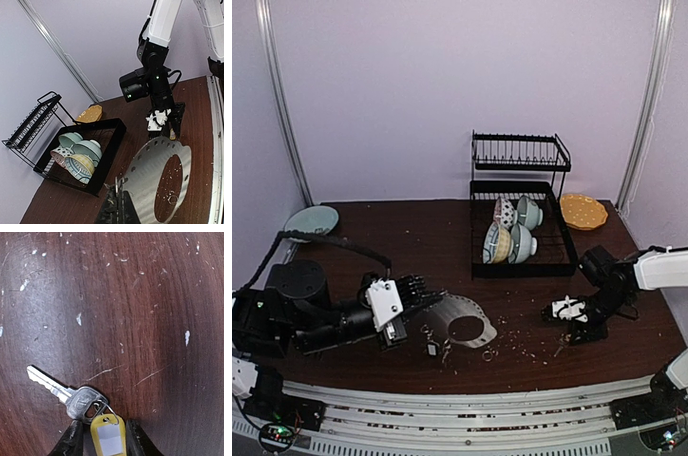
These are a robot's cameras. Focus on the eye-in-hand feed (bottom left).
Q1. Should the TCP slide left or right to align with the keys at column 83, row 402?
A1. Left.

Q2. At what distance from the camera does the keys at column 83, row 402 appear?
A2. Depth: 90 mm.

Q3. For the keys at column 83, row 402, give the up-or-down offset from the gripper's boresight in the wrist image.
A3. The keys at column 83, row 402 is 18 mm up.

